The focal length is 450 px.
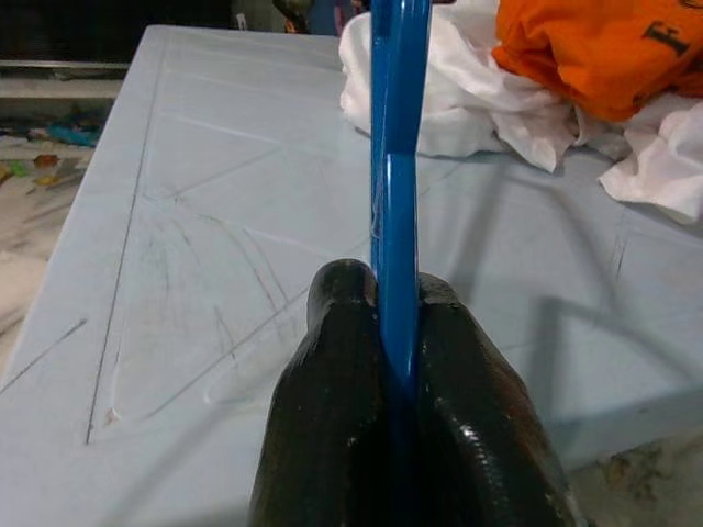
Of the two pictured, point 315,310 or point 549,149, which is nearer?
point 315,310

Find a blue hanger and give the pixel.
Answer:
(398, 166)

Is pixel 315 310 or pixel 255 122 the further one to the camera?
pixel 255 122

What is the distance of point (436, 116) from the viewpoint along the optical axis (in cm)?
29.7

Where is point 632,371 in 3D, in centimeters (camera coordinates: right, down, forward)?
(10.7, 4.3, 17.3)

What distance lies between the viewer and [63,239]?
0.671 ft

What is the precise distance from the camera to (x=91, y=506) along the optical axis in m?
0.112

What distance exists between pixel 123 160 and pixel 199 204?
79mm

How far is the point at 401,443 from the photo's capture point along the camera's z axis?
6.5cm

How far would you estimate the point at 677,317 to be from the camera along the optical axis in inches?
7.95

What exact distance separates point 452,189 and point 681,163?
13.2 cm

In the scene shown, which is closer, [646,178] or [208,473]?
[208,473]

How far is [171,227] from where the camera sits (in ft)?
0.735

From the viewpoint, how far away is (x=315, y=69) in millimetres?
556

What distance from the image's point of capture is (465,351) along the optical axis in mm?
65

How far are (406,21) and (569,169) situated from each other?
0.298 m

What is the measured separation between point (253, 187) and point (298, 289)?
0.104 metres

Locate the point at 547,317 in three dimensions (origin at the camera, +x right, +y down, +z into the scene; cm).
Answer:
(8.3, 2.4, 19.4)
